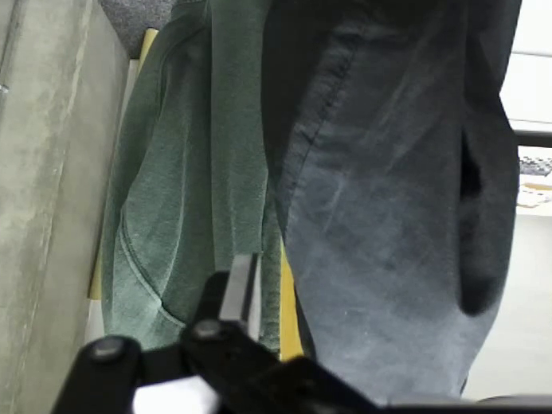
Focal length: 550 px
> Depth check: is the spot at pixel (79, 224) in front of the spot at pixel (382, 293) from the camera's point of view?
no
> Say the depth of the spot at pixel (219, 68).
1.4 ft
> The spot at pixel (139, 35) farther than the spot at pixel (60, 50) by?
1.2 ft
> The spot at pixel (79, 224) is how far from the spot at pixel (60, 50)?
2.3 ft
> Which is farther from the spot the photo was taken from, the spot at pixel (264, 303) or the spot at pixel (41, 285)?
the spot at pixel (41, 285)
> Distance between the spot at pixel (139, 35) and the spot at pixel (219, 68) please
7.8 ft
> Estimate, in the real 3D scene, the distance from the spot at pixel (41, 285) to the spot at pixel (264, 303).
6.0 ft
